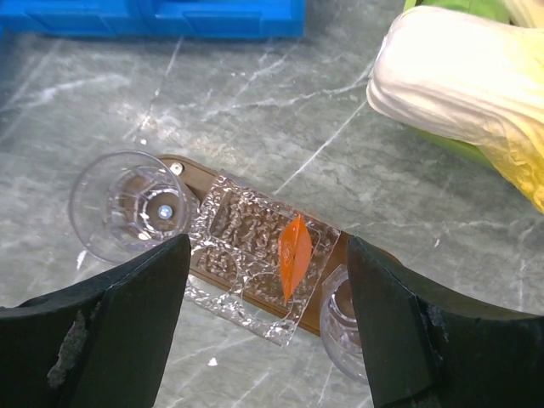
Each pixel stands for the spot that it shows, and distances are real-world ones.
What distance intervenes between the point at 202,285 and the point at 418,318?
7.72 inches

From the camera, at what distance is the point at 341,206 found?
351 mm

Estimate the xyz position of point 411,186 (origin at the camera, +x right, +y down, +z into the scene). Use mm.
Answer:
(140, -16, 350)

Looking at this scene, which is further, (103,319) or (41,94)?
(41,94)

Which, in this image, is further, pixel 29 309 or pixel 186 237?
pixel 186 237

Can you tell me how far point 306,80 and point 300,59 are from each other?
0.03 m

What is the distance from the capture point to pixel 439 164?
1.150ft

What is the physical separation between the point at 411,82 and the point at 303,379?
29.5cm

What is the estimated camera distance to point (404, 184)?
35.0cm

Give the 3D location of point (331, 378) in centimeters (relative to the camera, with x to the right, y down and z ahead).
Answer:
(5.5, 18.1, 34.1)

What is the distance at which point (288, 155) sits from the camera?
355 millimetres

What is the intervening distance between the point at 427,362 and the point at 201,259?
0.20 m

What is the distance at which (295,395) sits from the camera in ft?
1.12

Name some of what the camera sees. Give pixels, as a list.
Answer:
- clear cups [127, 204]

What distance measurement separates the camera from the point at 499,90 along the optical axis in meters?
0.20

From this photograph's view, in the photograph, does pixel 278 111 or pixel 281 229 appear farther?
pixel 278 111

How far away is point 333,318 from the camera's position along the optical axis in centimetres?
30.8

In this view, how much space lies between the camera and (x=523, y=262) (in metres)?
0.34
